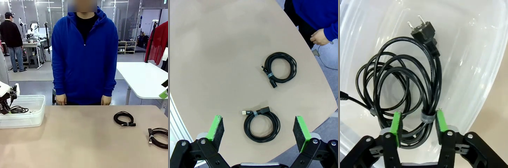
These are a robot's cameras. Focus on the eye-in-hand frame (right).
The actual distance between the surface at (355, 37) and the grey strap @ (427, 116) is close to 17.4 cm.
The grey strap @ (427, 116) is at a depth of 15.1 cm.
Relative to the surface at (340, 47), the surface at (449, 96) is further back by 7.2 cm.
